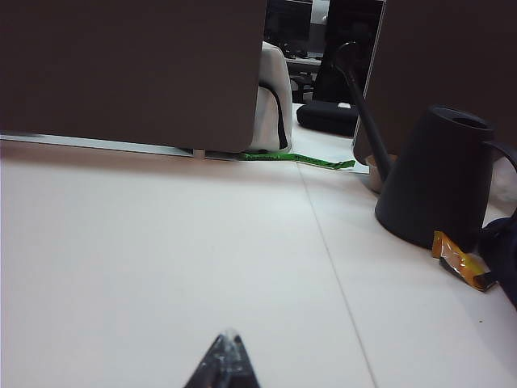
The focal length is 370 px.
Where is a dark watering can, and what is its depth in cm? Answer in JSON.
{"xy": [440, 187], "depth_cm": 47.9}
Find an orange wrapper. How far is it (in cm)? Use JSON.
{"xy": [460, 260], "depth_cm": 45.4}
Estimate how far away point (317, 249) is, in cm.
47.2
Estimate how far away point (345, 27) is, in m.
3.099
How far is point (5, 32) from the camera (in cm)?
61.3
